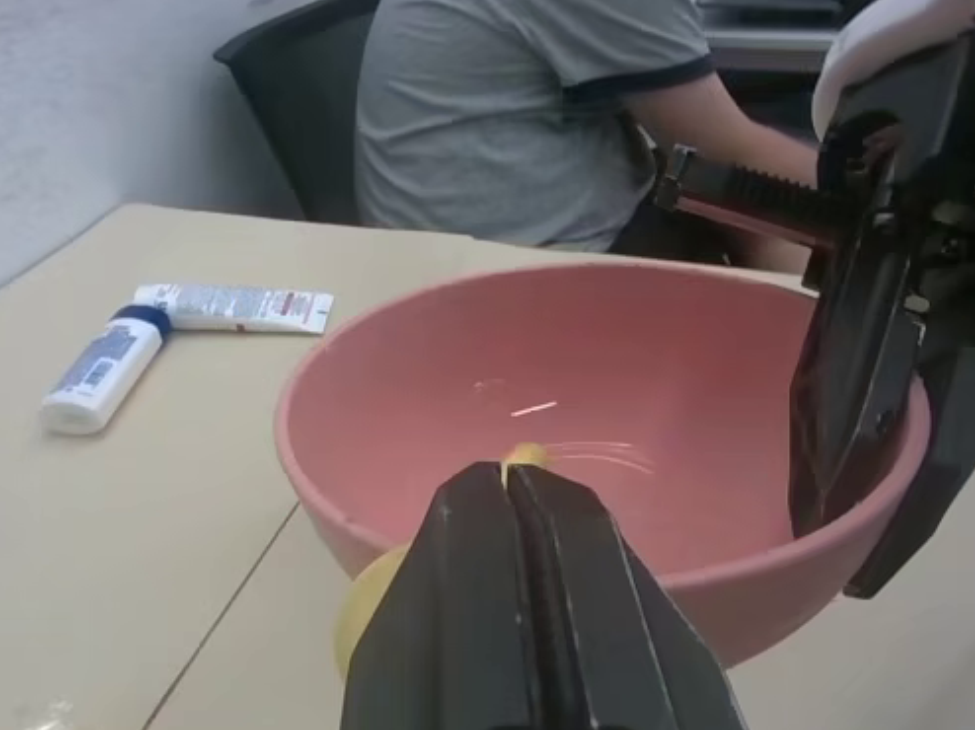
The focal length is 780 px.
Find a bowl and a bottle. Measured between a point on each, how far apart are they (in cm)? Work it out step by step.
Bowl: pixel (646, 371), depth ≈ 23.2 cm
Bottle: pixel (81, 403), depth ≈ 47.4 cm
Gap across the image ≈ 28.5 cm
Depth gap = 47.4 − 23.2 = 24.2 cm
Straight-line distance = √(gap across the image² + depth gap²) = √(28.5² + 24.2²) = 37.4 cm
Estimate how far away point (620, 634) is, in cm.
6.3
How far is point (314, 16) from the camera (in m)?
0.928
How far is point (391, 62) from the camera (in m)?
0.847
